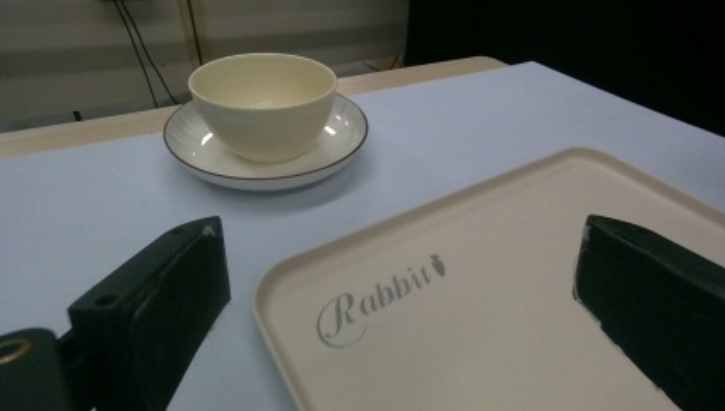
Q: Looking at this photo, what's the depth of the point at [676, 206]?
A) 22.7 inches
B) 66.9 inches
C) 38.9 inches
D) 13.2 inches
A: D
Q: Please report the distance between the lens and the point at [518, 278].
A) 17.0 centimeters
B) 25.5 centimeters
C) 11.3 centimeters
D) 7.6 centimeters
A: B
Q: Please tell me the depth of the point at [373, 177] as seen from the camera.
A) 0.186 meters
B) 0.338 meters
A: B
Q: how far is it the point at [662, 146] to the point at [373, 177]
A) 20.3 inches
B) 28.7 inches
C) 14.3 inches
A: C
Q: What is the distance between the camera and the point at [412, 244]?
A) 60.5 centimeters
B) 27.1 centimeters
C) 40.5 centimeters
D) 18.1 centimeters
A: B
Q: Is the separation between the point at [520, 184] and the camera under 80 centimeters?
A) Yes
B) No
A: A
